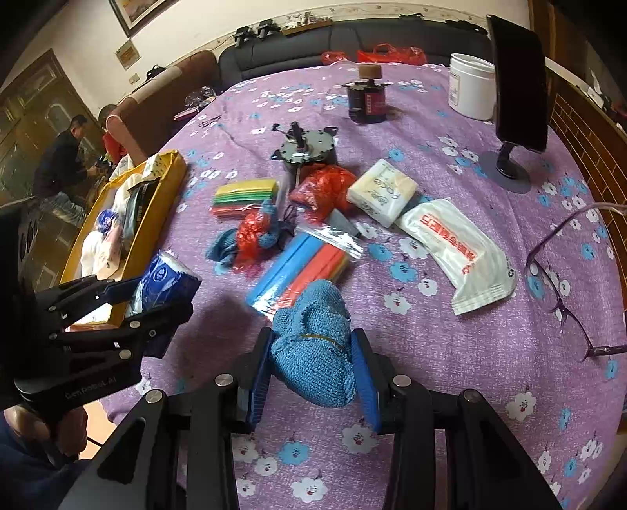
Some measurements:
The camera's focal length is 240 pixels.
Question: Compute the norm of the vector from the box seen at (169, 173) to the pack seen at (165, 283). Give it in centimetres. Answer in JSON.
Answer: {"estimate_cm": 25.8}

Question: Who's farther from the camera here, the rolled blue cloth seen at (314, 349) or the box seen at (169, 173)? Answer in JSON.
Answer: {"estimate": "box"}

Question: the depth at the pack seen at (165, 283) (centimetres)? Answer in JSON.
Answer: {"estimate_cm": 15.1}

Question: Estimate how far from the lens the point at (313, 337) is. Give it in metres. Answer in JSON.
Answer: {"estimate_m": 0.106}

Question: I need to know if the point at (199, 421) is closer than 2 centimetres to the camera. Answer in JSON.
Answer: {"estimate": false}

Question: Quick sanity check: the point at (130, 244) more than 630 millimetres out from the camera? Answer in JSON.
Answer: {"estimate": false}

